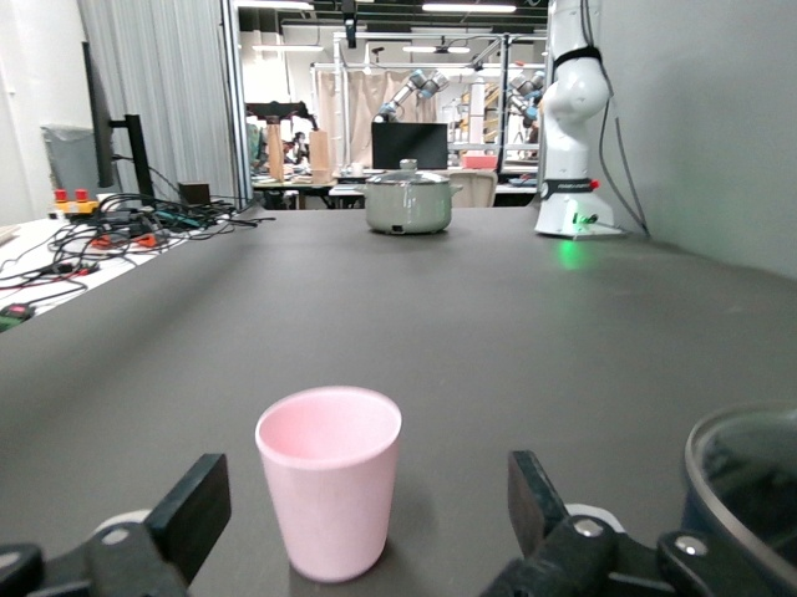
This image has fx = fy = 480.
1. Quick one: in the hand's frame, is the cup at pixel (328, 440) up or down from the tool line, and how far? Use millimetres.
30 millimetres down
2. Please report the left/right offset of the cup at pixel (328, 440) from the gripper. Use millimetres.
34 millimetres left
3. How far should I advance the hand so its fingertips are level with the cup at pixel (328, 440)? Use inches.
4.8 inches
